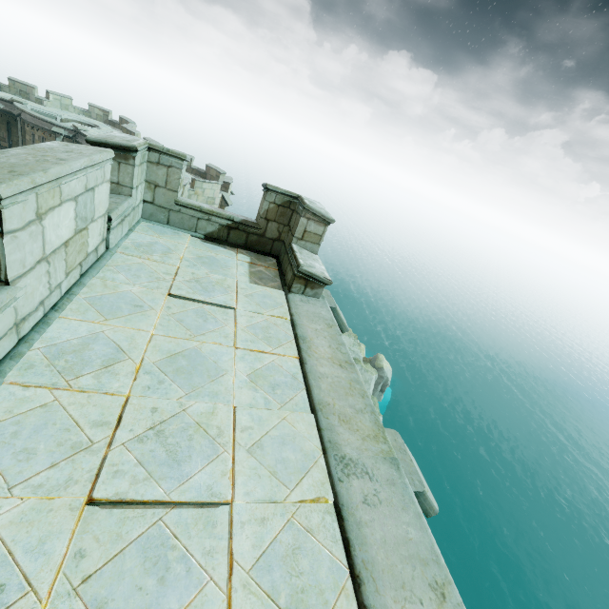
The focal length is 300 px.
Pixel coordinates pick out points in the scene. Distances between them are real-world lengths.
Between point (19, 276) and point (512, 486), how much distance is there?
5420 centimetres

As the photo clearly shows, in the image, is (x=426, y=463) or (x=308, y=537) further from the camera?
(x=426, y=463)

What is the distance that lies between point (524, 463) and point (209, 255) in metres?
56.0

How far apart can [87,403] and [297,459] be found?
180 cm

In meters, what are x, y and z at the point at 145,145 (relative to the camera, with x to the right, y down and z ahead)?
(-2.59, -2.59, 4.95)

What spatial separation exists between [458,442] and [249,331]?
164 feet

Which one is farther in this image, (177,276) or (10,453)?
(177,276)

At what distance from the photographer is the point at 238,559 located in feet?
6.42

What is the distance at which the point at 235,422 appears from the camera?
9.10 ft

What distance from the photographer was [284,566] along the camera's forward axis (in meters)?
2.01

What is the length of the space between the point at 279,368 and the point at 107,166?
3241 mm

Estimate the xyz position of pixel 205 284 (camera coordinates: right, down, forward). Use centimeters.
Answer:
(-150, -31, 460)

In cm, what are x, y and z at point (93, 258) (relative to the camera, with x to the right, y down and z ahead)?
(-274, -60, 396)

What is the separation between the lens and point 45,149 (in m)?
3.15

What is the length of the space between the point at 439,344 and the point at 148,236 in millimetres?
78441

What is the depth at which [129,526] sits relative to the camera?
1913 millimetres

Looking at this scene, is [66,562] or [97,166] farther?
[97,166]

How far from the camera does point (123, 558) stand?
1.78m

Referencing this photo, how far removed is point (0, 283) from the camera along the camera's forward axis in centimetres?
237

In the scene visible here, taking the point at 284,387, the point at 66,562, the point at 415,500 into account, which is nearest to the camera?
the point at 66,562

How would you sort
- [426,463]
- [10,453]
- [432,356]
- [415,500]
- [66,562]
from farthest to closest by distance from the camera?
[432,356] → [426,463] → [415,500] → [10,453] → [66,562]

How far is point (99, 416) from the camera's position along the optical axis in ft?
7.89

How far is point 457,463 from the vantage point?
41344mm
